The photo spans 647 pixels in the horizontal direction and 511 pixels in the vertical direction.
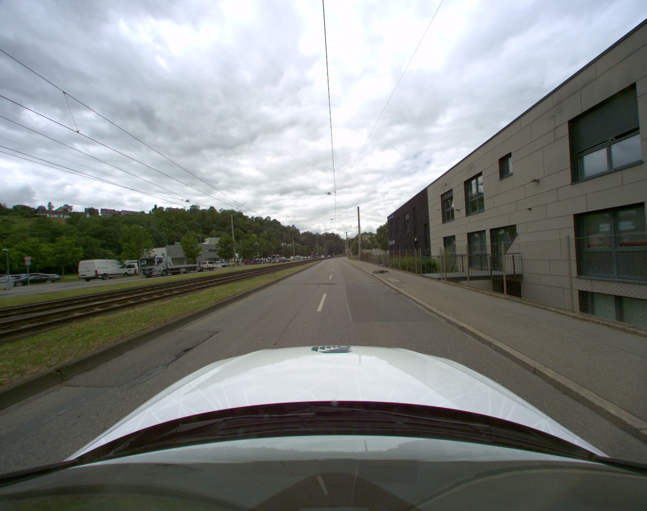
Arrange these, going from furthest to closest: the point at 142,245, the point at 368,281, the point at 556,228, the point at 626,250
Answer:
the point at 142,245 > the point at 368,281 > the point at 556,228 > the point at 626,250

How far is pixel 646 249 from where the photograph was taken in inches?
270

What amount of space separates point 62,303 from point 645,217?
20.7 metres

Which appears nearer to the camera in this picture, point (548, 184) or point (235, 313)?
point (235, 313)

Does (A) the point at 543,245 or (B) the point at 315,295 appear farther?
(A) the point at 543,245

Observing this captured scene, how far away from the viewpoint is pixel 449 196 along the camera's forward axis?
18.7 meters

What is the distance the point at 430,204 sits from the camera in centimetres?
2199

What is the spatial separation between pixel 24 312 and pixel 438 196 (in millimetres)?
23667

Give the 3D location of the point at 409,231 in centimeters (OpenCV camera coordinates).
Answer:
(966, -260, 2857)

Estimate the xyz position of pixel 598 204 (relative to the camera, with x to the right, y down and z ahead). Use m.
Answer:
(8.98, -1.62, 8.04)

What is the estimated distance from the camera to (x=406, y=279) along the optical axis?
1343 cm

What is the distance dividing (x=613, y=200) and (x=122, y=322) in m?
14.3

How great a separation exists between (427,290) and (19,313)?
586 inches

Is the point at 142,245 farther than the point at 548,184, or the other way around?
the point at 142,245

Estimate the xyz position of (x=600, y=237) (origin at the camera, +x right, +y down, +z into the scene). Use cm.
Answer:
(938, -58, 833)

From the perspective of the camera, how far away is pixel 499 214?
42.4 feet

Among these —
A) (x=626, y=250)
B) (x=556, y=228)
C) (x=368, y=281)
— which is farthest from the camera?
(x=368, y=281)

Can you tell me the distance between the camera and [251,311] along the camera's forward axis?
6.80 metres

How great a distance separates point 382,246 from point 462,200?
40.2m

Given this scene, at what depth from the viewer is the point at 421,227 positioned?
81.6 feet

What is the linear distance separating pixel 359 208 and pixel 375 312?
2034 inches

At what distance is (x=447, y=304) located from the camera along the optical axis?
22.4ft

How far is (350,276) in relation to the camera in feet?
56.4
